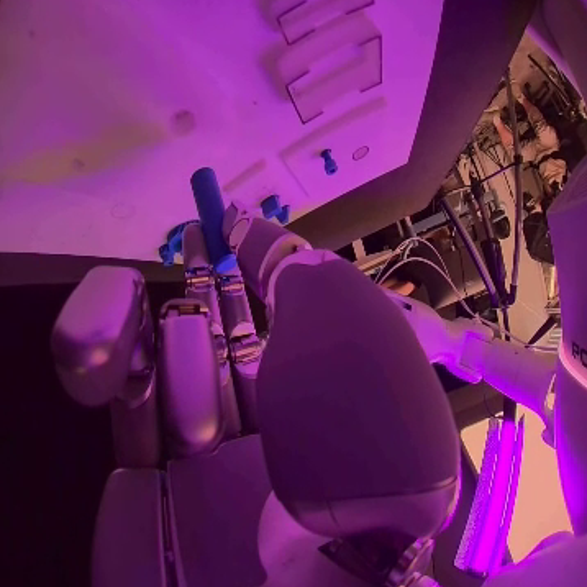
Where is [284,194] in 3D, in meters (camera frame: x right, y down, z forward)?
(-0.011, -0.104, 0.277)

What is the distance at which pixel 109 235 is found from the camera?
0.191 metres

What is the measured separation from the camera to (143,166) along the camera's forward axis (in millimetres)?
143

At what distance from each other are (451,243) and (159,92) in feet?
5.566

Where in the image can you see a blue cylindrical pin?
(212, 212)

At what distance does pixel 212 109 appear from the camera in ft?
0.428

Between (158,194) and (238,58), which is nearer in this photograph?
(238,58)

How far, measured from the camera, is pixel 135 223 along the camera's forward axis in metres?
0.201

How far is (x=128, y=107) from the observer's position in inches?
3.75

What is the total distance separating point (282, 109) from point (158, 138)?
9.8 cm

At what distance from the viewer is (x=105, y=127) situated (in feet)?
0.314

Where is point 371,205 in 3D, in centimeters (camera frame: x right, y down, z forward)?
(17.1, -15.4, 45.5)

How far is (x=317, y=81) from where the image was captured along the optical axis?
0.123 m

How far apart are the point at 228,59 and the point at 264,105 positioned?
0.155ft

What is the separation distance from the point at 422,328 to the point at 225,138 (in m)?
0.359

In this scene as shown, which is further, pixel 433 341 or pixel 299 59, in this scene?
pixel 433 341

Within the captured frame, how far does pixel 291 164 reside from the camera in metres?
0.224
